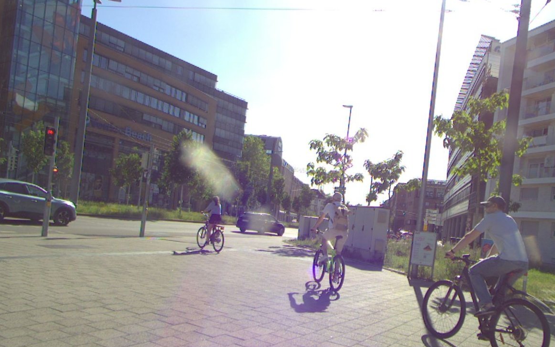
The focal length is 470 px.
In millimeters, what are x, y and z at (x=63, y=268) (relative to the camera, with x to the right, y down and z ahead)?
(-3861, 1672, 8799)

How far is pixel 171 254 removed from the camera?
1269cm

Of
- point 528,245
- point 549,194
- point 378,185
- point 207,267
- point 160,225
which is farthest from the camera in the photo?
point 549,194

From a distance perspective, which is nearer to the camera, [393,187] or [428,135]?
[428,135]

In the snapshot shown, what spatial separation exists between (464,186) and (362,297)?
55.0m

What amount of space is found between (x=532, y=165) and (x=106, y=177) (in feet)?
205

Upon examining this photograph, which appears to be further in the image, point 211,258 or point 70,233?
point 70,233

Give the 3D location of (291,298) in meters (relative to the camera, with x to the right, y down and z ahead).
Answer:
(0.24, 1.98, 7.63)

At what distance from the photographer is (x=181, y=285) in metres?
7.97

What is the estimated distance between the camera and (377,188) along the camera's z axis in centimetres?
3116

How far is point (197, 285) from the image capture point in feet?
26.7

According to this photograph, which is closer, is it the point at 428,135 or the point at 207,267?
the point at 207,267

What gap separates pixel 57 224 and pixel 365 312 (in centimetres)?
1592

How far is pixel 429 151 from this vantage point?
12698 millimetres

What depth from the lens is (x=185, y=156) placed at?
120 feet

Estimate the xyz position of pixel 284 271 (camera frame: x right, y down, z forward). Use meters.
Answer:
(0.19, 2.29, 11.29)

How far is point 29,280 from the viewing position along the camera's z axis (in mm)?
7424

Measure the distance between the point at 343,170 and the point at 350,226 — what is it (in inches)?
626

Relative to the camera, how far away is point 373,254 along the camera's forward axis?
16.1 meters

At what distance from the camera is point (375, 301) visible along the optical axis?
811cm

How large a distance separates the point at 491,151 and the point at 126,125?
7448cm

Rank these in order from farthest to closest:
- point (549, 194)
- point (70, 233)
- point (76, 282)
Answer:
point (549, 194), point (70, 233), point (76, 282)

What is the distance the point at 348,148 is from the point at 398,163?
903cm
